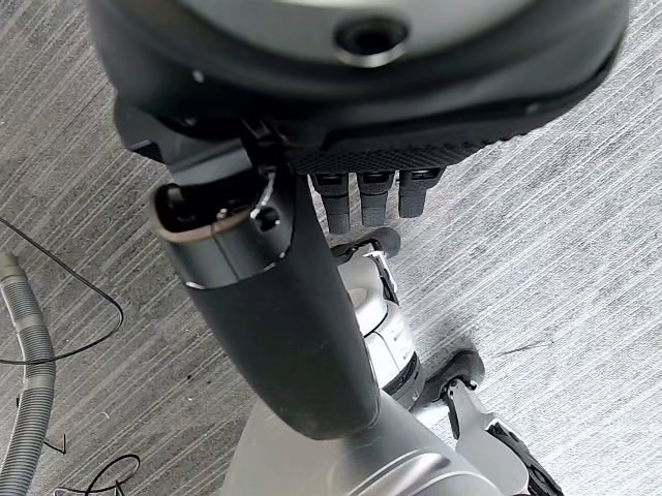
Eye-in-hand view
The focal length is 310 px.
measured depth of point 474,209 (cm) = 54.6
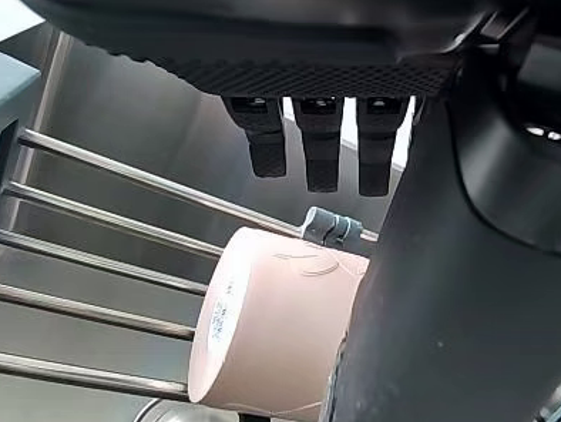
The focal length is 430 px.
measured depth of point 205,83 (cm) = 8.4
